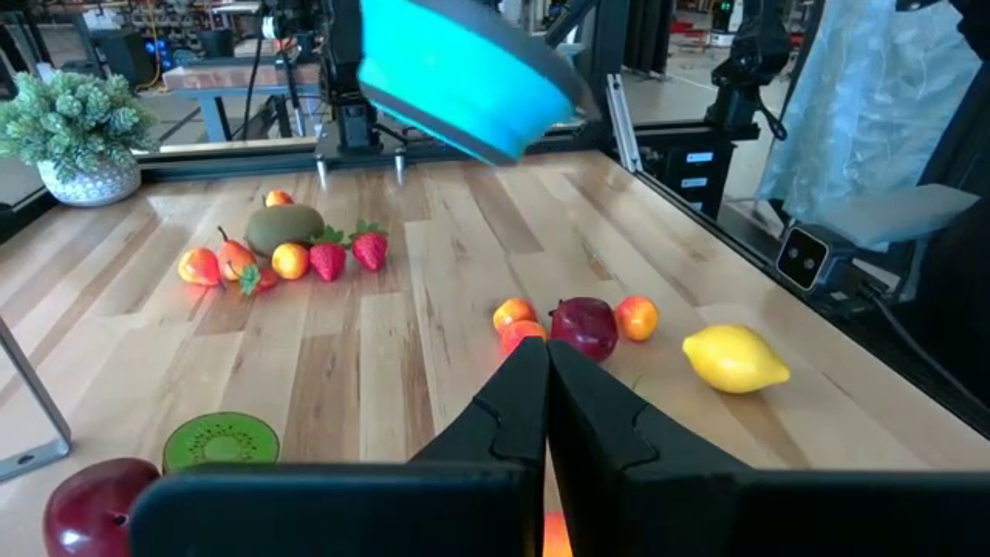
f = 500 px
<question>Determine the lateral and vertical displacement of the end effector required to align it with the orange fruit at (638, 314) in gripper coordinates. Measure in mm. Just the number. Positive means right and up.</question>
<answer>[+92, -93]</answer>
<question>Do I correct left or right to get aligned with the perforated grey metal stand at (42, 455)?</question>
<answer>left</answer>
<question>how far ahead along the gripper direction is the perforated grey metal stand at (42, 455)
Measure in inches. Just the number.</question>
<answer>5</answer>
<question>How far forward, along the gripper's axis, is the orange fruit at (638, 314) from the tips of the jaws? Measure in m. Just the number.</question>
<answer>0.24</answer>
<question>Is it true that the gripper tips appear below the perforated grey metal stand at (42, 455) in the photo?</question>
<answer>no</answer>
